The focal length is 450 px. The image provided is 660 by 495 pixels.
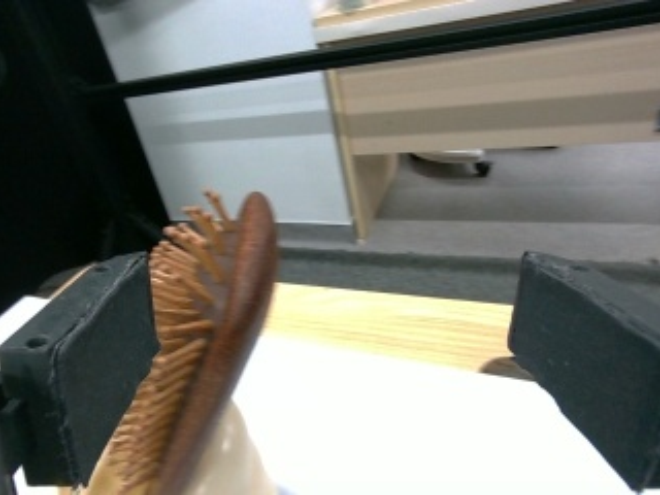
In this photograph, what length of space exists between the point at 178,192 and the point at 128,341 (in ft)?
5.683

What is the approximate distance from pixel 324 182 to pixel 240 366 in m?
1.382

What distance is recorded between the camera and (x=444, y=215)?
1656mm

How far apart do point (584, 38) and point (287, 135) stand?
807 millimetres

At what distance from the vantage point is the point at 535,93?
1.172m

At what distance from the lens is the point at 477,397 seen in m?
0.313

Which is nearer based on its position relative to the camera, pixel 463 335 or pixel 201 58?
pixel 463 335

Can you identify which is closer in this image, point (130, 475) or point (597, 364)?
point (597, 364)

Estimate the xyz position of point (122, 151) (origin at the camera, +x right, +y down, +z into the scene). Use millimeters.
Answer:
(-652, -301, 1353)

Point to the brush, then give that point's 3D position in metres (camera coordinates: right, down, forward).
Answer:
[211,341], at (-0.034, 0.027, 0.126)

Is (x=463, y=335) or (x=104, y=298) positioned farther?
(x=463, y=335)

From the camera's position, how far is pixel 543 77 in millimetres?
1142

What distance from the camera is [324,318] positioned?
1.416ft

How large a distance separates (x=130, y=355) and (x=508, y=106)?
129.3 centimetres

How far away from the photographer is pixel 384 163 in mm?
1793

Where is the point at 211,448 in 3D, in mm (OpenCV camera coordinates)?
(-54, 92, 200)

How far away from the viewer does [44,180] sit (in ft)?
4.333

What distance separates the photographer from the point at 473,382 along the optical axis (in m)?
0.324
